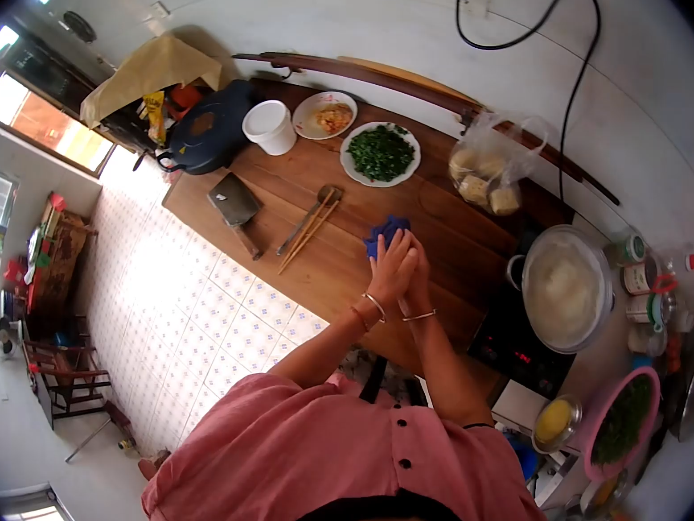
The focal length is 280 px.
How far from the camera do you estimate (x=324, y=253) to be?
0.670 m

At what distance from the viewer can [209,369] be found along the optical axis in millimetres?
1518

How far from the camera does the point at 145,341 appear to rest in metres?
1.646

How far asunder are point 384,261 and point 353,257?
23.3 cm

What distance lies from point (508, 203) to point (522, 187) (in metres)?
0.073

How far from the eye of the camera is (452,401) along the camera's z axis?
35.8 centimetres

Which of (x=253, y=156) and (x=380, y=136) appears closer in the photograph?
(x=380, y=136)

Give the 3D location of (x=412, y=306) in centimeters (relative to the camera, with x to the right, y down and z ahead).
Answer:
(10.6, 7.5, 43.3)

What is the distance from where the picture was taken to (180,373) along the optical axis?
1.556 metres

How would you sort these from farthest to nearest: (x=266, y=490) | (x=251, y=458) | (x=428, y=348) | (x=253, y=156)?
1. (x=253, y=156)
2. (x=428, y=348)
3. (x=251, y=458)
4. (x=266, y=490)

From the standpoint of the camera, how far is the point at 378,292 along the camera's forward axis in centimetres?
40.3

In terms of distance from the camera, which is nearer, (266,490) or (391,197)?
(266,490)

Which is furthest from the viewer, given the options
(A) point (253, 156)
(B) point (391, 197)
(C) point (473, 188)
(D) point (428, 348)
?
(A) point (253, 156)

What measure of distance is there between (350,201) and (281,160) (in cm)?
25.1

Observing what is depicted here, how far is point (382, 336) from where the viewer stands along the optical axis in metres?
0.609

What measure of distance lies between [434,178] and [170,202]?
2.825 feet

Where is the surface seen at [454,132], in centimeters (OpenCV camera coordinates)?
(28.3, -33.9, 63.5)

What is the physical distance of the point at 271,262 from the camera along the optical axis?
690 mm

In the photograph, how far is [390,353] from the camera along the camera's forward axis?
0.611 m

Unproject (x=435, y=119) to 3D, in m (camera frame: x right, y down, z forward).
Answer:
(0.239, -0.382, 0.647)

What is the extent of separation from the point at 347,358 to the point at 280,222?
15.93 inches

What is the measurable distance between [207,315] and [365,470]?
1.658 meters

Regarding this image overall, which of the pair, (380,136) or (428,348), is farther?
(380,136)
